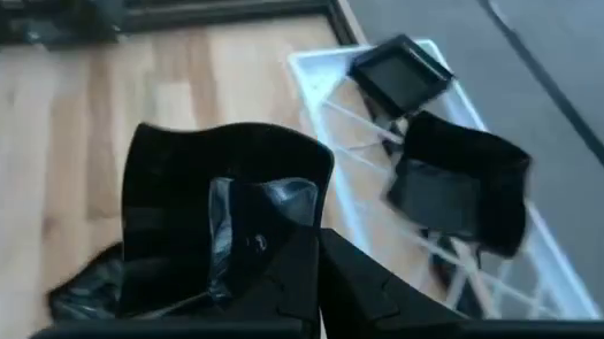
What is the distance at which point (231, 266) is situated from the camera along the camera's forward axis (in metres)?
0.128

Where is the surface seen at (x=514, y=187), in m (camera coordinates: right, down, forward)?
(0.145, 0.013, 0.262)

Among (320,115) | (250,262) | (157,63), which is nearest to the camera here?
(250,262)

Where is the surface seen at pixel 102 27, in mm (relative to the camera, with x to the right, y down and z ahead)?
(-277, -198, 505)

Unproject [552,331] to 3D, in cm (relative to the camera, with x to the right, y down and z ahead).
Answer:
(2.4, 1.5, 3.6)

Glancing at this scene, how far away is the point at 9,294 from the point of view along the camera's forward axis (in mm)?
340

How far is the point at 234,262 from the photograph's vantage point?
128mm

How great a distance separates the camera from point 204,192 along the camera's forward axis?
0.138m

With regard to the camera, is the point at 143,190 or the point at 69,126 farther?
the point at 69,126

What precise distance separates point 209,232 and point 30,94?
1.541 ft

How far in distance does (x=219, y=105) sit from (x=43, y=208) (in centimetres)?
23.7

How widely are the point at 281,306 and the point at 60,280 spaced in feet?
1.263

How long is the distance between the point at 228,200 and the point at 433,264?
1.106 feet

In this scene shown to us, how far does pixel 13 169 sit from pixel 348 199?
0.387 metres

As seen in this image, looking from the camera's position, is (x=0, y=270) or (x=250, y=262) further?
(x=0, y=270)

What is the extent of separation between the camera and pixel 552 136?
5.680 ft

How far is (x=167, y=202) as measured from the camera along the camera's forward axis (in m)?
0.139

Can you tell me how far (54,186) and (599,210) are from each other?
6.153ft

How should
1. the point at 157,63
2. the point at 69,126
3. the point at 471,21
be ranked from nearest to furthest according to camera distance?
the point at 69,126, the point at 157,63, the point at 471,21

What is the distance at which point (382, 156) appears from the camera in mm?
476

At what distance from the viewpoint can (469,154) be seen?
27.4 cm

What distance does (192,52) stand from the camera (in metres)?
0.532

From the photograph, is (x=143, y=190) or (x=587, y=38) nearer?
(x=143, y=190)
